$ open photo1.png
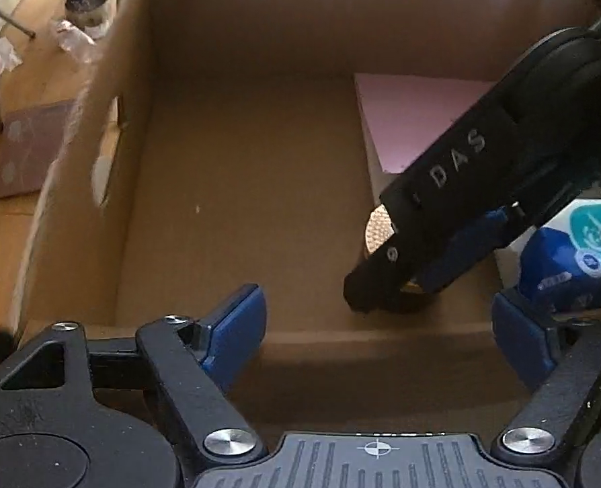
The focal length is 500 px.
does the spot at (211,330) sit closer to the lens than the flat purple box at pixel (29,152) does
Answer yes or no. Yes.
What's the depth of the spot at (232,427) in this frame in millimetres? Roughly 72 mm.
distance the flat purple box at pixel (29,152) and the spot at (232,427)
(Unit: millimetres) Roughly 1098 mm.
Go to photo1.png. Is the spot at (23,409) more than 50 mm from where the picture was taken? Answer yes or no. Yes.
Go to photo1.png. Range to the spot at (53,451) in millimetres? Roughly 61 mm.
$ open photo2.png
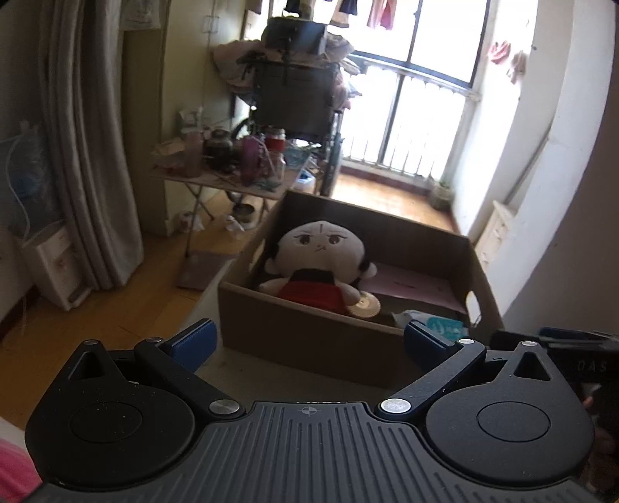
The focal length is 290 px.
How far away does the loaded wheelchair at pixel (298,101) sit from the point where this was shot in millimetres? Roughly 1316 mm.
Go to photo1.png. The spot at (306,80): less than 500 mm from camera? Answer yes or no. Yes.
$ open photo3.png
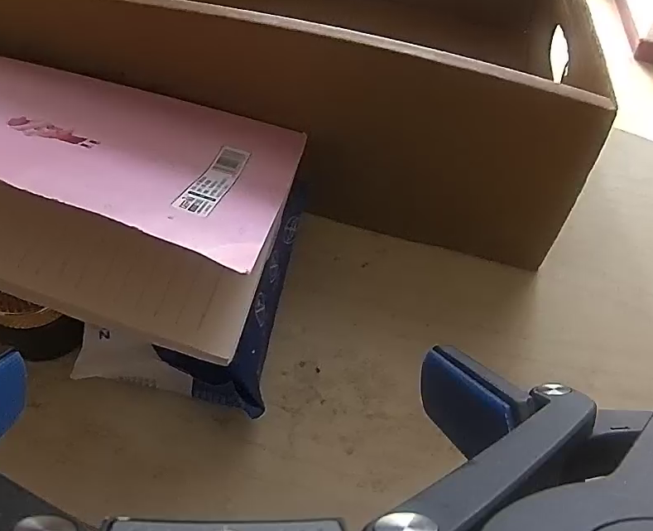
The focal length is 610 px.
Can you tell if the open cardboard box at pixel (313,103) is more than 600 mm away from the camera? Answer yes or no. No.
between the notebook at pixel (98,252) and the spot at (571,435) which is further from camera The notebook at pixel (98,252).
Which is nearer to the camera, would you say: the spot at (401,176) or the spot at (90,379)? The spot at (90,379).
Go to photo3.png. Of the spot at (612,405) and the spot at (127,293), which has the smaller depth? The spot at (127,293).
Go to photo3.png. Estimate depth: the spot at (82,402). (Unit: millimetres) Roughly 255 mm.
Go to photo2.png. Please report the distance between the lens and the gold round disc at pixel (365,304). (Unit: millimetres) Roughly 403 mm.
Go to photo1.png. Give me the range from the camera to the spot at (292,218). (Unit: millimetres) Roughly 307 mm.
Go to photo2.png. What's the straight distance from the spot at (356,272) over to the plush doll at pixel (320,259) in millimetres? Roughly 58 mm.
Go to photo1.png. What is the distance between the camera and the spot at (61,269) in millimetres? Roughly 185 mm.
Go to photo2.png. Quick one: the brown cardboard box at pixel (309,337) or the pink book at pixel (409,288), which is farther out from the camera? The pink book.
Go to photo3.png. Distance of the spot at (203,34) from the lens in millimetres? Roughly 268 mm.
